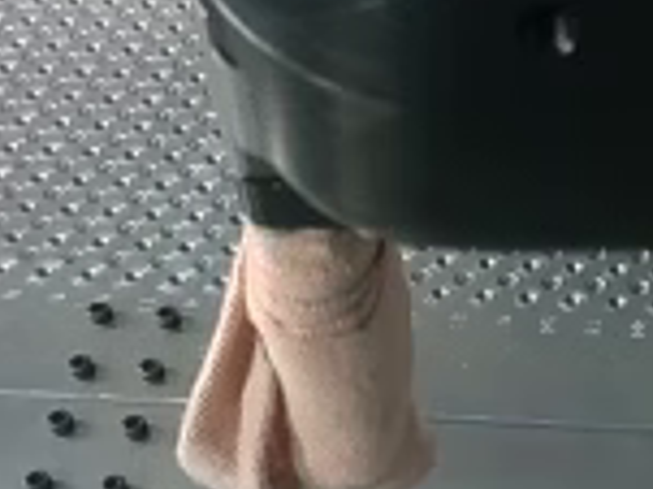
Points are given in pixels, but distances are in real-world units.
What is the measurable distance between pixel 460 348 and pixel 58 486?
174 mm

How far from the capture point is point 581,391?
543mm

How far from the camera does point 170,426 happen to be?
1.812 feet

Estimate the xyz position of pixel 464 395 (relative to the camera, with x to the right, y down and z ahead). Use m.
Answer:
(0.058, 0.063, 0.548)

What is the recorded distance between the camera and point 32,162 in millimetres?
676

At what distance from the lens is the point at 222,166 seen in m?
0.66

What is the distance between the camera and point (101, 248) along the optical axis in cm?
63.0

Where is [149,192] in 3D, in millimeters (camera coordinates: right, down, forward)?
(-84, -24, 654)

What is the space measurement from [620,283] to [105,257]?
0.24 metres

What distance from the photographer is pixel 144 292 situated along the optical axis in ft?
1.99

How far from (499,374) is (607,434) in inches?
2.16

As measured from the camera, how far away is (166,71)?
0.72 m

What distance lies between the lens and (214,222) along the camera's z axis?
2.084 ft

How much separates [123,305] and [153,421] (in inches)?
2.71

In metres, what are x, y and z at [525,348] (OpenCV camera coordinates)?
(0.085, 0.044, 0.563)

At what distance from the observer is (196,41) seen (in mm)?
732

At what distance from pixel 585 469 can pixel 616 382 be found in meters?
0.05
